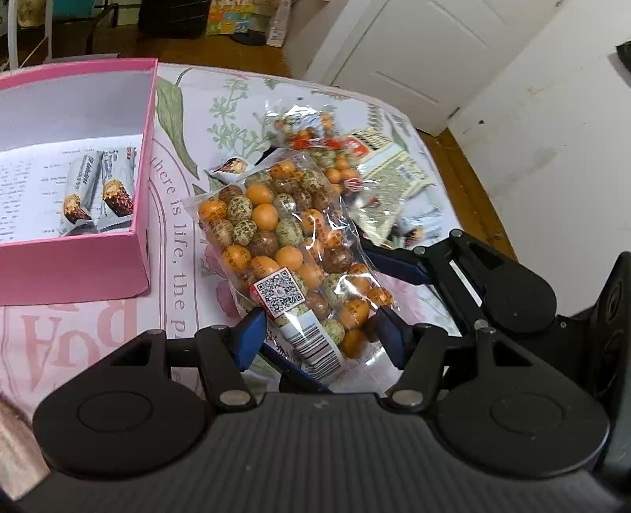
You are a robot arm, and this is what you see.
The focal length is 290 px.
range to point (505, 121)	1283 millimeters.
nearest to cam (point (105, 62)|the pink box located at (79, 268))	The pink box located at (79, 268).
the small wrapped bar located at (233, 166) distance from the pink box located at (79, 268)	189 millimeters.
